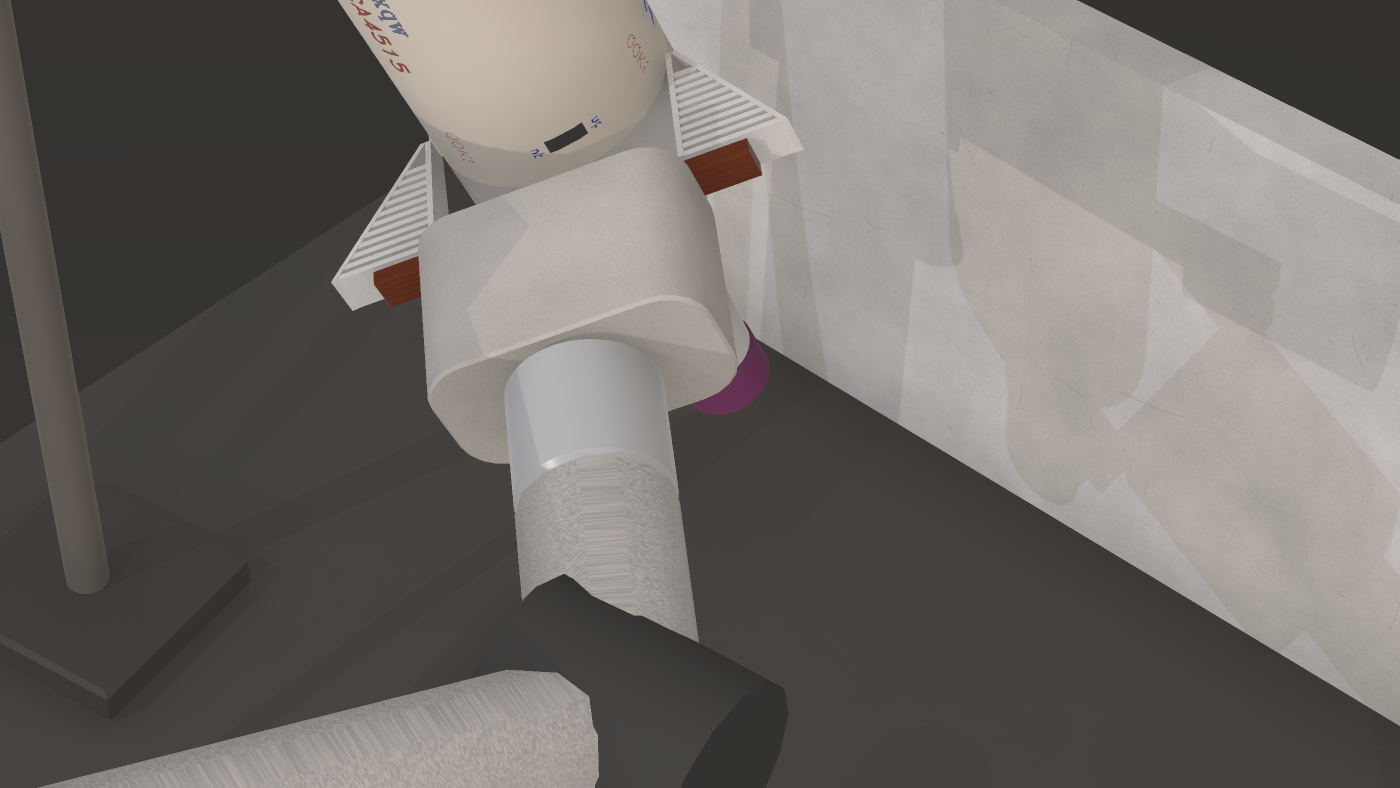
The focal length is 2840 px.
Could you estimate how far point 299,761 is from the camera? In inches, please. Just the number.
25.2

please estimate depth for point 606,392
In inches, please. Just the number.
29.3

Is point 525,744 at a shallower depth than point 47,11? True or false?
true

